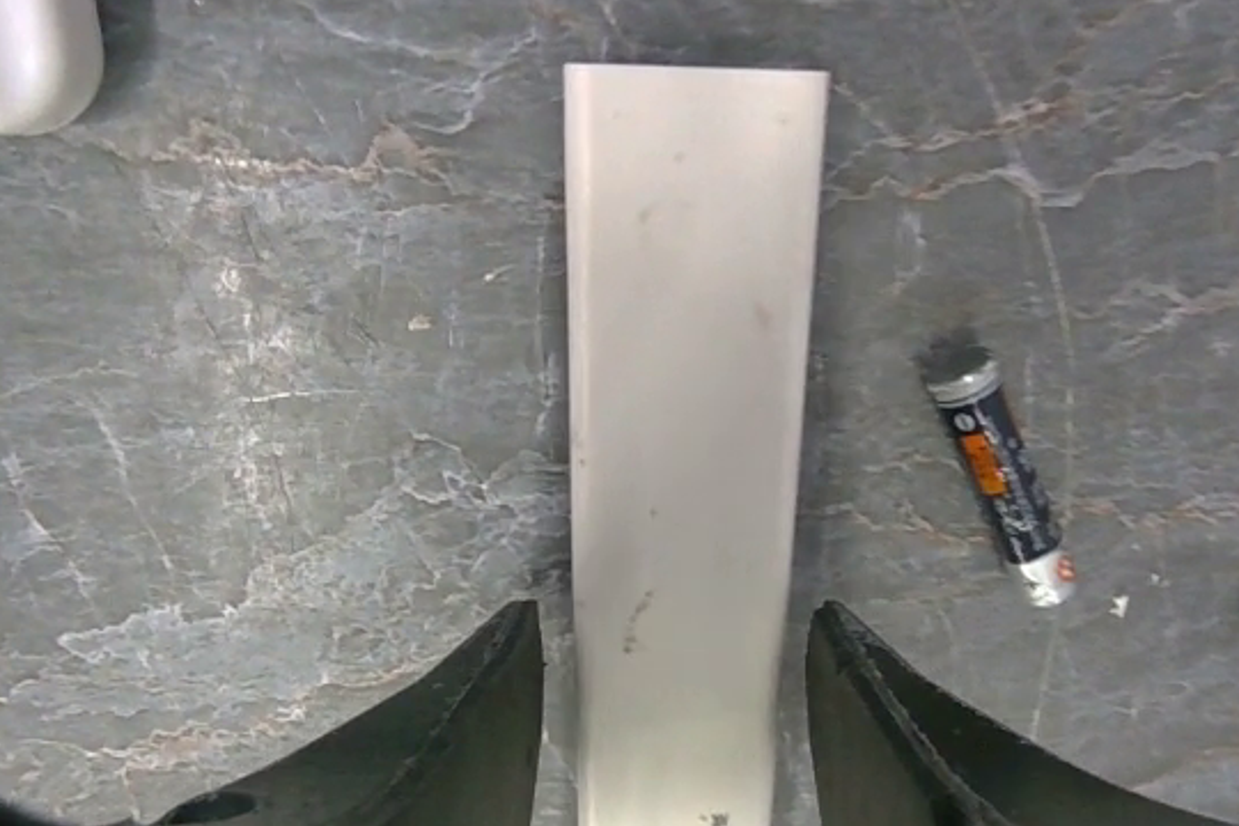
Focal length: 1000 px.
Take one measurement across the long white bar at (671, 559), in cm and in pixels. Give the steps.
Actual span: about 2.8 cm
Edges: (574, 559), (790, 559)
Apparent span = 790 - 574 = 216 px
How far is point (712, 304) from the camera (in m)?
0.12
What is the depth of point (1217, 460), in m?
0.16
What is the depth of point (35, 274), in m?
0.13
